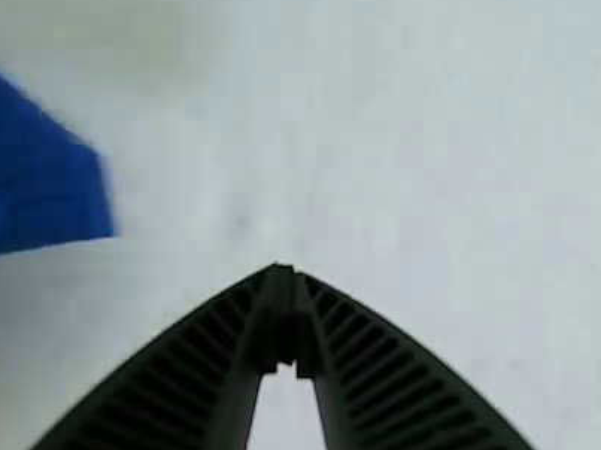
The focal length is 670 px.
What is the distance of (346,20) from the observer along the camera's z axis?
0.520ft

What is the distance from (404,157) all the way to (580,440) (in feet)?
0.320

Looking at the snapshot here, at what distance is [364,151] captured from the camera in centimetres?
16.8

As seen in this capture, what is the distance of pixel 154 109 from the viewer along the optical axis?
0.165m

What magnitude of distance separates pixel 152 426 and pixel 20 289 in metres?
0.104

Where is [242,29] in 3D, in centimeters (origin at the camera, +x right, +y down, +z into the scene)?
(-1.4, -4.7, 15.9)

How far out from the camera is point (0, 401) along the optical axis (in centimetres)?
19.0

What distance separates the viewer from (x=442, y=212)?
0.567ft

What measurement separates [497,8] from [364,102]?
39 millimetres

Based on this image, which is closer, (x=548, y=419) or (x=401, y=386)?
(x=401, y=386)

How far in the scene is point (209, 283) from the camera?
0.588ft

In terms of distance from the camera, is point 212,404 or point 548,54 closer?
point 212,404

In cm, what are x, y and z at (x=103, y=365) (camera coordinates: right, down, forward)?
(-5.3, 3.8, 18.7)

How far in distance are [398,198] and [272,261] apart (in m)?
0.037

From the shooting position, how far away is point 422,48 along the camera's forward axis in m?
0.161

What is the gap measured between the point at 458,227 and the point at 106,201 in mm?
89

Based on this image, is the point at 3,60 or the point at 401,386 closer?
the point at 401,386

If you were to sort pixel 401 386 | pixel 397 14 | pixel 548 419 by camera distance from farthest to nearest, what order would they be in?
pixel 548 419, pixel 397 14, pixel 401 386

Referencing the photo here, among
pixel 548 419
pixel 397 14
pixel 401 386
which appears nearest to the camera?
pixel 401 386

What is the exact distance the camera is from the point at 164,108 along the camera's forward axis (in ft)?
0.542

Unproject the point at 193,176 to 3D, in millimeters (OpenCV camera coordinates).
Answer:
(-27, -12, 170)

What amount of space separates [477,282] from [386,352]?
8.2cm

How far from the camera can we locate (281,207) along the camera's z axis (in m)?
0.173
